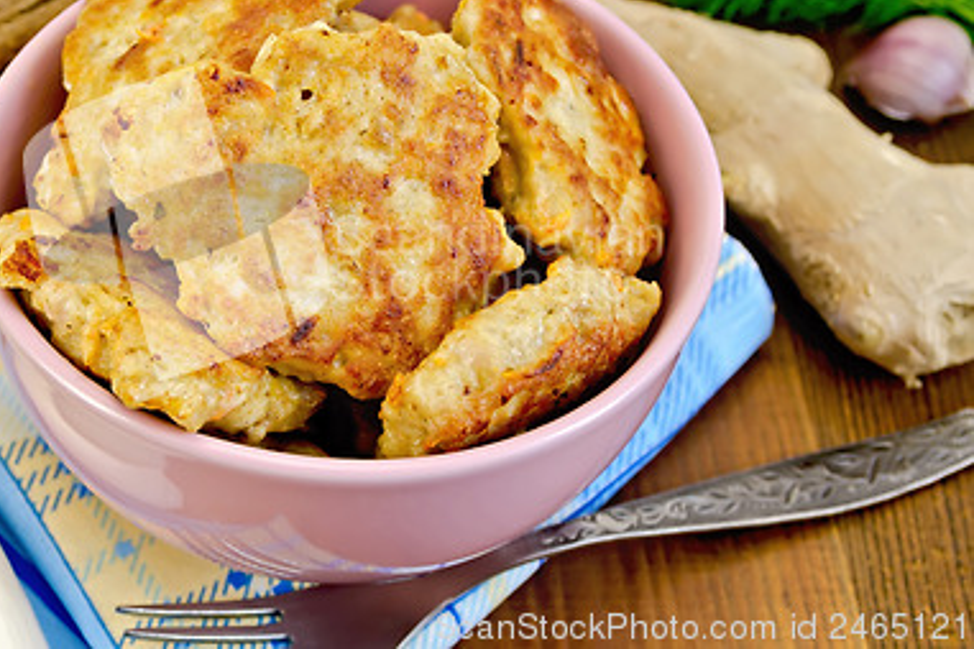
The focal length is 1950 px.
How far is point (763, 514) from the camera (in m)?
0.469
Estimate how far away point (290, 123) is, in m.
0.405
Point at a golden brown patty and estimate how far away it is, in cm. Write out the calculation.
Position in the image: (338, 198)
Edge pixels: (83, 131), (517, 254)
Size in the image = sqrt((517 - 83)^2 + (254 - 131)^2) = 451 px
Actual size: about 9.3 cm
Distance = focal length * actual size / size in the image = 1950 * 9.3 / 451 = 40.2 cm
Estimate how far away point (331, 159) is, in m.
0.403
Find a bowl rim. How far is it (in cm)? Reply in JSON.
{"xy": [305, 463], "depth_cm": 38.0}
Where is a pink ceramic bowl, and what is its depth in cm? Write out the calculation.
Position in the image: (346, 491)
Edge pixels: (39, 425), (719, 246)
Size in the image = sqrt((719 - 39)^2 + (425 - 246)^2) = 703 px
Actual size: about 14.5 cm
Distance = focal length * actual size / size in the image = 1950 * 14.5 / 703 = 40.2 cm
